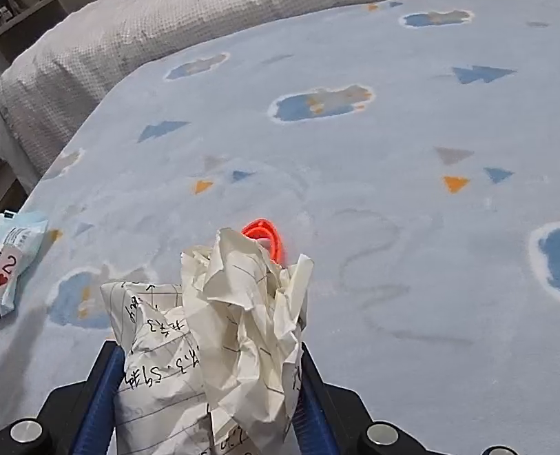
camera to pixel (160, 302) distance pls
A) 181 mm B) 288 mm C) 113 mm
C
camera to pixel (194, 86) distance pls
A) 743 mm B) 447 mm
B
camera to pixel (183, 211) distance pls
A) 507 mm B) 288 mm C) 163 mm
B
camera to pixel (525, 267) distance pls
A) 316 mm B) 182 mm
B
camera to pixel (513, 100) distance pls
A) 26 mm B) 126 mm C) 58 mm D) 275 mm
D
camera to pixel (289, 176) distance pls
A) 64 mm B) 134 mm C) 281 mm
C
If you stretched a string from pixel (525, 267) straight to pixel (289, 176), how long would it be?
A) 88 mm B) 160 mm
B
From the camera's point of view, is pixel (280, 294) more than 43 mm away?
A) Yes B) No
A
